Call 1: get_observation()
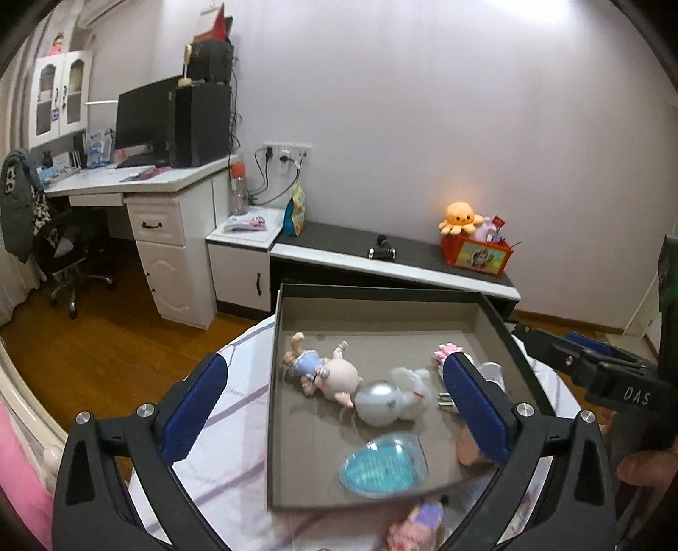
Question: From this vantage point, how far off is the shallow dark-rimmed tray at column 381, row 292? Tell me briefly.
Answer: Its depth is about 31.3 cm.

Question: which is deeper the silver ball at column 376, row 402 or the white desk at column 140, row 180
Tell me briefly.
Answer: That would be the white desk.

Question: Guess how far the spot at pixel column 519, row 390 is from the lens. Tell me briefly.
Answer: I'd estimate 22.9 cm.

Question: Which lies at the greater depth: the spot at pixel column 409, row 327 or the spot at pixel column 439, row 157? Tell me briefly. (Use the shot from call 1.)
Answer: Farther: the spot at pixel column 439, row 157

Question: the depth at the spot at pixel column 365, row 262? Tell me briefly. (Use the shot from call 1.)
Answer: It's about 107.2 cm away.

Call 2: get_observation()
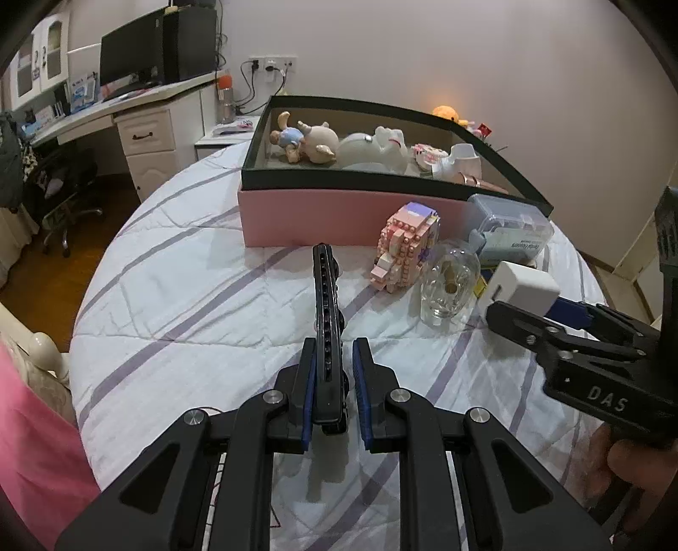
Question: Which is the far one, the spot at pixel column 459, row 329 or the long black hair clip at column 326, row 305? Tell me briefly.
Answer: the spot at pixel column 459, row 329

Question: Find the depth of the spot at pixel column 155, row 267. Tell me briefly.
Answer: Approximately 14.9 cm.

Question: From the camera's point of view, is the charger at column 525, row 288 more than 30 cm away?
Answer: No.

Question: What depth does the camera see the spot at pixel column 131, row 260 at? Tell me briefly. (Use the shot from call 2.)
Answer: 14.9 cm, roughly.

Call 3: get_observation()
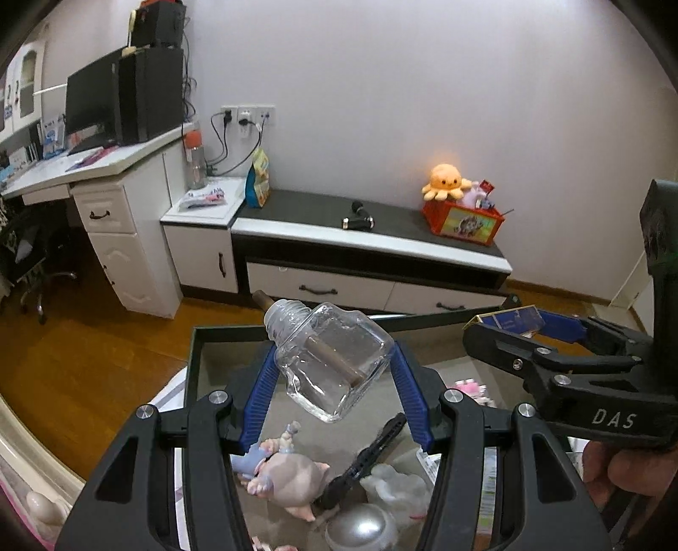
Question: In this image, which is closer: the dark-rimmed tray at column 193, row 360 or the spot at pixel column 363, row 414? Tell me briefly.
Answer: The dark-rimmed tray at column 193, row 360, it seems.

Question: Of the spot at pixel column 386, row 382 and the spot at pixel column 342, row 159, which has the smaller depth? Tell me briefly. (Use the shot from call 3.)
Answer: It's the spot at pixel column 386, row 382.

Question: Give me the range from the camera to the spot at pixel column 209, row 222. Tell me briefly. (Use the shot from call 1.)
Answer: That's 104.1 cm.

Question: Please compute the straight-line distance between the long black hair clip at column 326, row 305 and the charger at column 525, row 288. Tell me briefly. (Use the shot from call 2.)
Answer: Somewhere around 11.7 cm.

